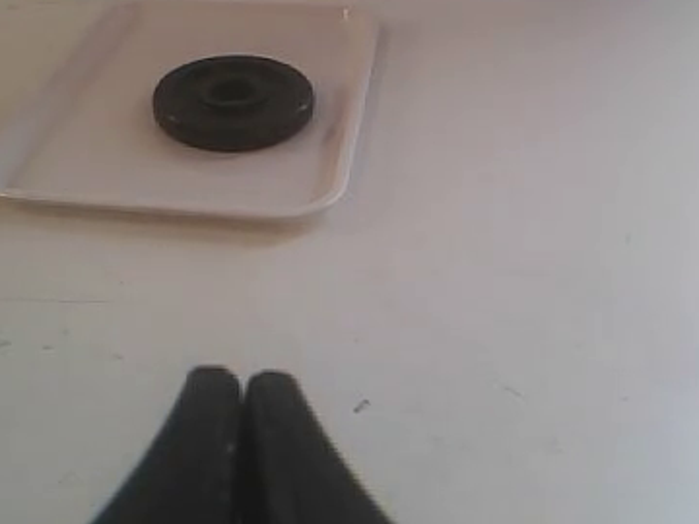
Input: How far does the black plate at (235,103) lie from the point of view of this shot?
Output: roughly 0.523 m
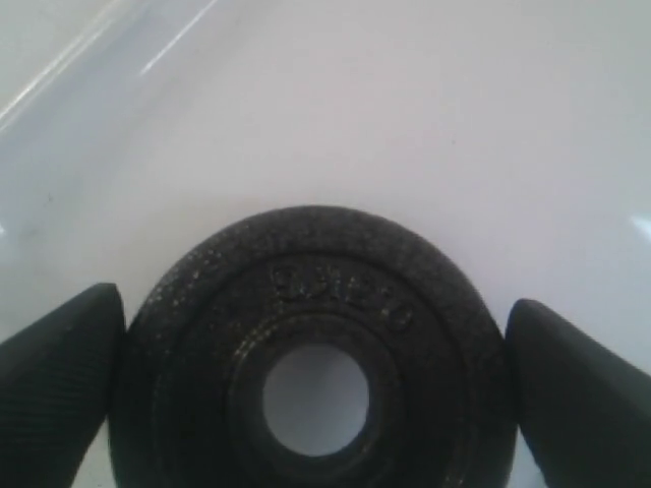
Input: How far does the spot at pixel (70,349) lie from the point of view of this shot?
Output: roughly 0.090 m
